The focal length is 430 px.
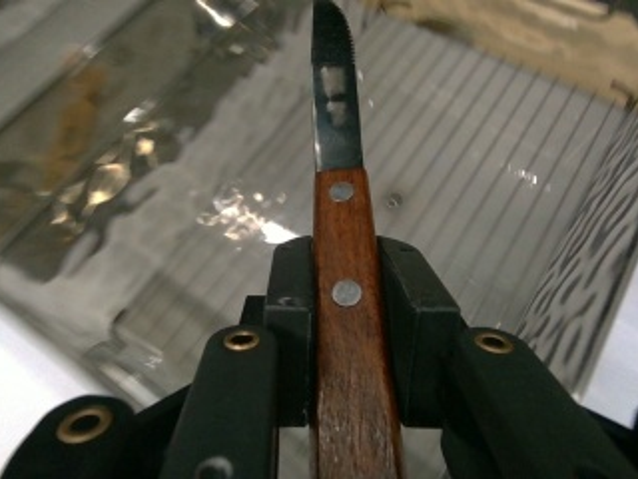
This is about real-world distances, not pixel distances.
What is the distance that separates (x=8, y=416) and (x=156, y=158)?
0.14m

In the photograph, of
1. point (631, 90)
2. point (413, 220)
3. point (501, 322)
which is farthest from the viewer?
point (631, 90)

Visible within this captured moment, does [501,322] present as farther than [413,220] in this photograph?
No

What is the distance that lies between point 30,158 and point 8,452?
0.15 meters

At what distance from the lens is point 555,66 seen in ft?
0.78

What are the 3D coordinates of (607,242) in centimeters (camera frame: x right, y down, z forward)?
(9.4, 0.1, 14.5)

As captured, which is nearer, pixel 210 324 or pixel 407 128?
pixel 210 324

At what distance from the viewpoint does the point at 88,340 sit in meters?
0.19

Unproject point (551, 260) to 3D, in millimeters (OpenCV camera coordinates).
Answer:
(103, 9, 196)

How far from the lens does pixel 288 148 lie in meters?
0.22

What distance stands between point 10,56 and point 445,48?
267 mm

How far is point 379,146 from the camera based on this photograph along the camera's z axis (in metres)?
0.22

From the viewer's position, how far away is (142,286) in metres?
0.20

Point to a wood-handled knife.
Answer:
(335, 110)

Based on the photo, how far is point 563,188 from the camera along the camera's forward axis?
0.21 meters

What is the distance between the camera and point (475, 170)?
216 mm

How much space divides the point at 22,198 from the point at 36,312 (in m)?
0.07

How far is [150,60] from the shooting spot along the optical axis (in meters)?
0.26
